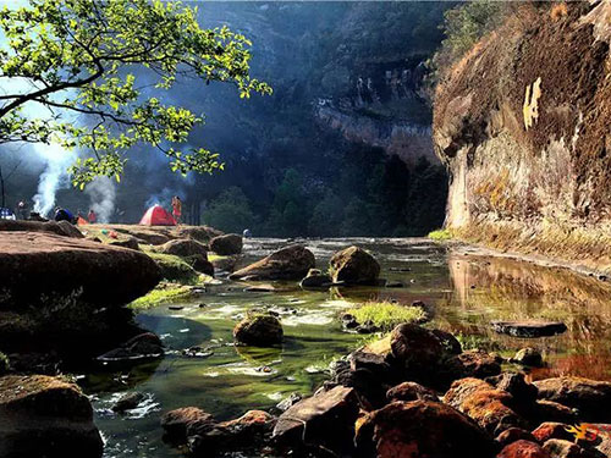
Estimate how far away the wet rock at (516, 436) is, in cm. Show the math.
Opposite edges: (495, 439), (531, 434)
True size ≈ 32.0 cm
Apparent size = √((531 − 495)² + (439 − 434)²) = 36 px
Focal length ≈ 550 px
Distance = focal length × true size ÷ apparent size = 550 × 32.0 ÷ 36 = 488.9 cm
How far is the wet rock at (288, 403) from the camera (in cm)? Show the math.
Opposite edges: (277, 409), (300, 394)
True size ≈ 32.2 cm
Apparent size = √((300 − 277)² + (409 − 394)²) = 27 px
Distance = focal length × true size ÷ apparent size = 550 × 32.2 ÷ 27 = 655.9 cm
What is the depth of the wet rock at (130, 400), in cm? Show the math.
Opposite edges: (111, 406), (144, 397)
True size ≈ 41.1 cm
Apparent size = √((144 − 111)² + (406 − 397)²) = 34 px
Distance = focal length × true size ÷ apparent size = 550 × 41.1 ÷ 34 = 664.9 cm
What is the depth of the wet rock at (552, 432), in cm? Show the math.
Opposite edges: (532, 435), (571, 433)
True size ≈ 35.1 cm
Apparent size = √((571 − 532)² + (435 − 433)²) = 39 px
Distance = focal length × true size ÷ apparent size = 550 × 35.1 ÷ 39 = 495.0 cm
